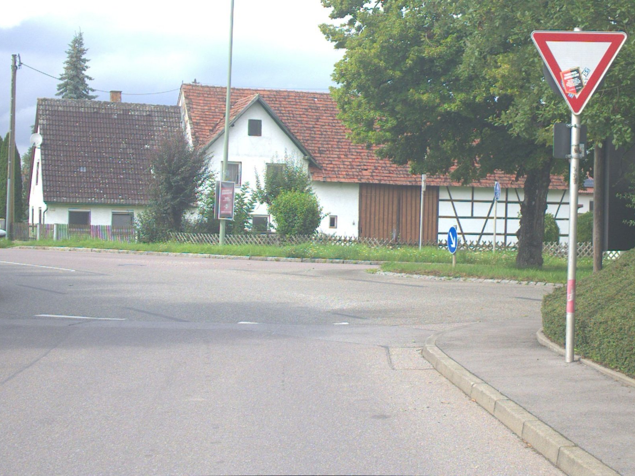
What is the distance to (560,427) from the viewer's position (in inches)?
352

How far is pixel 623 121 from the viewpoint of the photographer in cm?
1358

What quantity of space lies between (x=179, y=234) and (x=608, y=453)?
45.0 m

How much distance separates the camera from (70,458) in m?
8.34

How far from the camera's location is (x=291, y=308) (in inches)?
807

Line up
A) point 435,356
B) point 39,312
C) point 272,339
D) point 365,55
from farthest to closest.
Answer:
point 365,55
point 39,312
point 272,339
point 435,356

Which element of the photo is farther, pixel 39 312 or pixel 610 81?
pixel 39 312

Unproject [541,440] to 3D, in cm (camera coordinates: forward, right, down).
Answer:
(882, 145, 131)

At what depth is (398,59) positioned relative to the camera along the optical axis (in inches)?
1151

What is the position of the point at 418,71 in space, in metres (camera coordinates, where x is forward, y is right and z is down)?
(29.35, 2.17, -3.56)

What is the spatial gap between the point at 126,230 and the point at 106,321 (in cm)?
3720

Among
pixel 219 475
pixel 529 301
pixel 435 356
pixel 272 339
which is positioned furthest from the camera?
pixel 529 301

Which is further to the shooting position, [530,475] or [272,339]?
[272,339]

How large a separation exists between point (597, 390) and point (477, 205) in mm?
60554

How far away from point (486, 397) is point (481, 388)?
385 mm

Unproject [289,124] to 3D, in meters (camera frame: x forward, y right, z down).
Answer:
(67.80, -1.40, -5.63)

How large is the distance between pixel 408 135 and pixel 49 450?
2204cm

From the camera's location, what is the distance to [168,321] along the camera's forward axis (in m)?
18.2

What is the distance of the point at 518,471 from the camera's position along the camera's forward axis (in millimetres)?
8153

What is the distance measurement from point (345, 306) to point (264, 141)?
46.8m

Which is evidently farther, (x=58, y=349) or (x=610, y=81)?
(x=58, y=349)

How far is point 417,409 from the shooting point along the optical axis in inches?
413

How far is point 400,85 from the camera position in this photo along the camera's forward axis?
1180 inches
